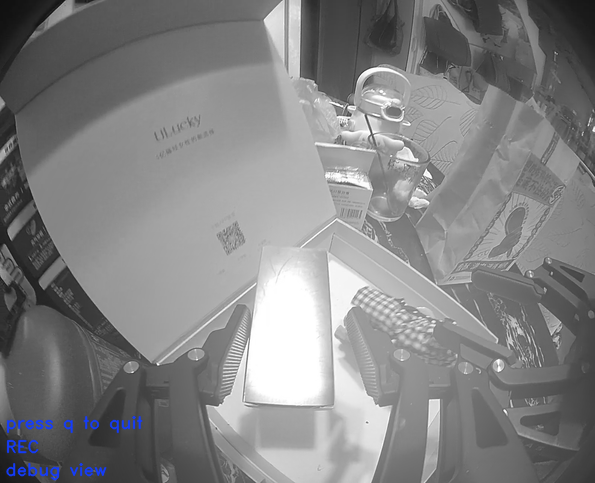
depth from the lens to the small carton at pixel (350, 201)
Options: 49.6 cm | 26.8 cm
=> 26.8 cm
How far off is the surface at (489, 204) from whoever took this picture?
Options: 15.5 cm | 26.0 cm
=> 15.5 cm
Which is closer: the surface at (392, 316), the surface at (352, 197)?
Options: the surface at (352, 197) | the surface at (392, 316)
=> the surface at (392, 316)
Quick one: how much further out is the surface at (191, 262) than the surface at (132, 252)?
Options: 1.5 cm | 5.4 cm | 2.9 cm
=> 2.9 cm
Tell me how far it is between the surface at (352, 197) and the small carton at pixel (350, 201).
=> 0.6 cm
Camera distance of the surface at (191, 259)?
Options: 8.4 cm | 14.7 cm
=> 14.7 cm
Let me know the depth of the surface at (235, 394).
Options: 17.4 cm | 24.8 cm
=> 17.4 cm
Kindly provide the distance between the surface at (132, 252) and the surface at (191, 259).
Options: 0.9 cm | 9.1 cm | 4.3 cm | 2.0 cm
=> 4.3 cm
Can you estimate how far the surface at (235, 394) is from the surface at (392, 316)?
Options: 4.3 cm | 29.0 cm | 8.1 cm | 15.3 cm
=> 15.3 cm
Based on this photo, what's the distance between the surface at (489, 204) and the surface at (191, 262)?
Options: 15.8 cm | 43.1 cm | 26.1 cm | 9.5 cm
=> 26.1 cm
